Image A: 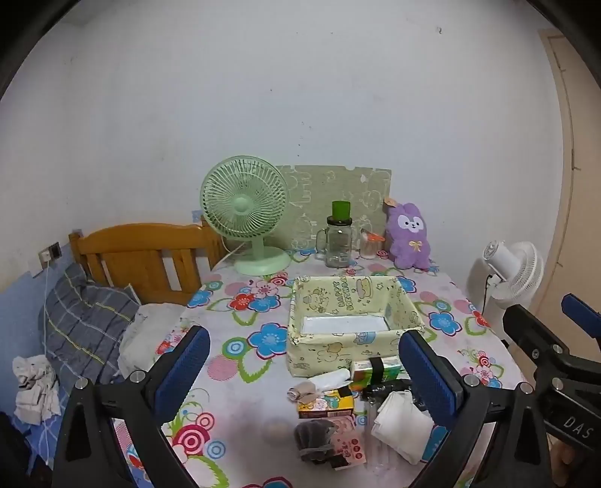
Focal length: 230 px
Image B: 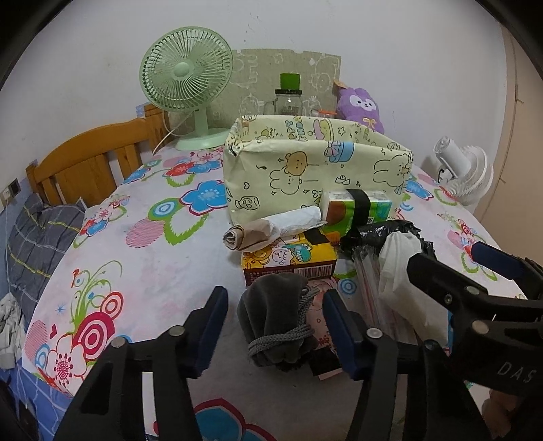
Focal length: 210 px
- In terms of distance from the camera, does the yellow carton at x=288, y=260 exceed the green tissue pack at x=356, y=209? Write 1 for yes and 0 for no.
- 0
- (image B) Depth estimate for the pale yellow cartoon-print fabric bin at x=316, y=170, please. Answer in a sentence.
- I'd estimate 0.18 metres.
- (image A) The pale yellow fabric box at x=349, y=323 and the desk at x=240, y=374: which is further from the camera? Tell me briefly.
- the pale yellow fabric box
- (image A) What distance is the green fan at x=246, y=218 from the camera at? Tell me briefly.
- 0.53 metres, roughly.
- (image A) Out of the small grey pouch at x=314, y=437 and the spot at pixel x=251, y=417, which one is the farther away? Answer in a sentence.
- The more distant is the spot at pixel x=251, y=417.
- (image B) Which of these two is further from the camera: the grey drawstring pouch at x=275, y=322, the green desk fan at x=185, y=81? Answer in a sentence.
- The green desk fan is farther.
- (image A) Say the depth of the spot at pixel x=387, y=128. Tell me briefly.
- Around 0.62 metres.
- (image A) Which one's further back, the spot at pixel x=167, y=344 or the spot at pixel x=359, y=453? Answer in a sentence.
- I'd go with the spot at pixel x=167, y=344.
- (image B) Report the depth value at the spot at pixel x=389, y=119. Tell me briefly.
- 0.60 metres from the camera.
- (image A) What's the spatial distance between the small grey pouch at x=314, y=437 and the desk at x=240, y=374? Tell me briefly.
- Roughly 0.18 metres in a straight line.
